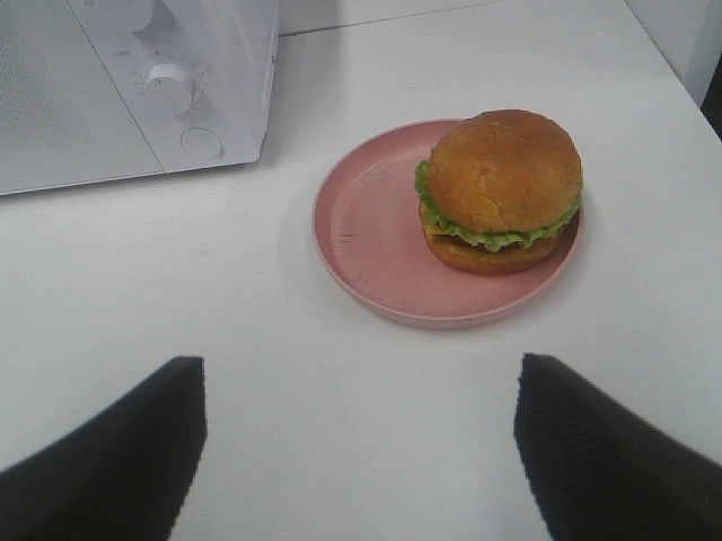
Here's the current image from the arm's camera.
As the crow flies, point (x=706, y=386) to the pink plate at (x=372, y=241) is 24.5 centimetres.
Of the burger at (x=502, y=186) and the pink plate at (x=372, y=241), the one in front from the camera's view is the burger.
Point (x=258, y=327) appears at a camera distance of 42.0 centimetres.
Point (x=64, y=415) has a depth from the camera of 39.7 centimetres.
